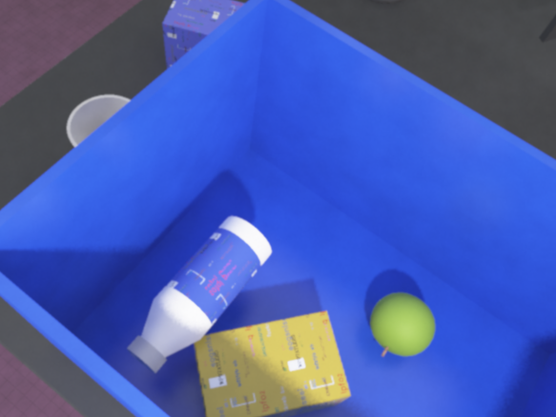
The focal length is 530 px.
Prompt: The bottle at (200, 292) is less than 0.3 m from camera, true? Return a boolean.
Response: false

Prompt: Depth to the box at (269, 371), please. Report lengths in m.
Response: Roughly 0.442 m.

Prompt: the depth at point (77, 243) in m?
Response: The depth is 0.402 m.

